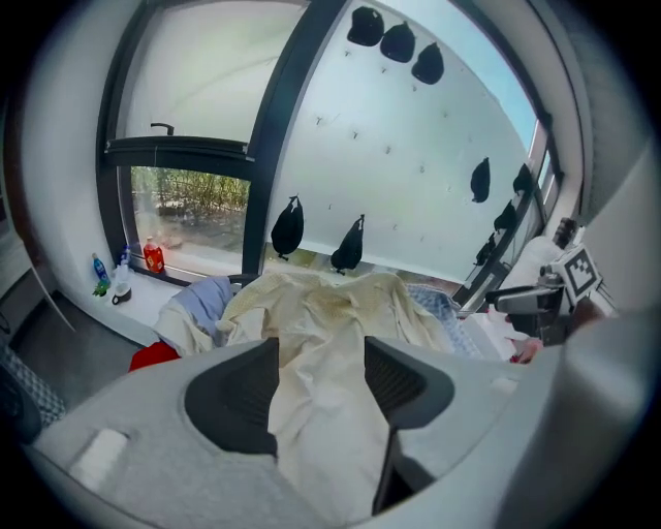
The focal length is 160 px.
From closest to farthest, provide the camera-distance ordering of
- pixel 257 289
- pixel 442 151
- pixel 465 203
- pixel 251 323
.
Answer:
pixel 251 323 < pixel 257 289 < pixel 442 151 < pixel 465 203

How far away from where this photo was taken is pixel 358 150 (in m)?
0.531

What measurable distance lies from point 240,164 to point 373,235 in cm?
64.4

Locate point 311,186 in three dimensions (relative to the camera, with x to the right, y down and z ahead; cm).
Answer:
(-5.8, -31.0, 59.2)

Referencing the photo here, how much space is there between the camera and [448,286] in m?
1.117

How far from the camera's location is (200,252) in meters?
0.695

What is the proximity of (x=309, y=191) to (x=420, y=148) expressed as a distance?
1.764 ft

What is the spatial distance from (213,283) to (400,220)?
796mm

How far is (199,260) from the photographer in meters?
0.722

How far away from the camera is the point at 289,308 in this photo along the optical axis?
312 millimetres

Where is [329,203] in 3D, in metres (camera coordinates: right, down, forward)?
(0.018, -0.257, 0.639)

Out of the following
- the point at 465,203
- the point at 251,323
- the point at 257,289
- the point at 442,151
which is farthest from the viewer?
the point at 465,203

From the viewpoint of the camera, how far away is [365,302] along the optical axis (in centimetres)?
36.9

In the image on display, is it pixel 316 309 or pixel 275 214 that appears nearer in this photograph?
pixel 316 309

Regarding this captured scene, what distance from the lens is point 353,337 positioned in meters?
0.290

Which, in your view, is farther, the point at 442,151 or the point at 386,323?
the point at 442,151

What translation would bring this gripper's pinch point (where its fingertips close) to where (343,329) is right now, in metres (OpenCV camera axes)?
(0.028, 0.081, 0.192)

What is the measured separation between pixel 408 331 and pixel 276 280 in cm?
31.8

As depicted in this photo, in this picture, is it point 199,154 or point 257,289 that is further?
point 199,154

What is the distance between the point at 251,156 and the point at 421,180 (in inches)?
28.52

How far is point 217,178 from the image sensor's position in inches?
19.78

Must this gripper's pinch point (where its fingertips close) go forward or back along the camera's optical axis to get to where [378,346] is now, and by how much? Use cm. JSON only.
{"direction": "back", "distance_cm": 2.9}

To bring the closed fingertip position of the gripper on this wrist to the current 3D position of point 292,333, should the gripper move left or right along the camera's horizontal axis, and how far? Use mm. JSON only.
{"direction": "left", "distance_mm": 68}

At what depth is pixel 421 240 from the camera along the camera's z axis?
0.808 metres

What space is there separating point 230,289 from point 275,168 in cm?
39.0

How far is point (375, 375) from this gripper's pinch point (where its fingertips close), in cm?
4.0

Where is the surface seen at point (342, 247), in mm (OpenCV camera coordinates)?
(77, -73, 720)
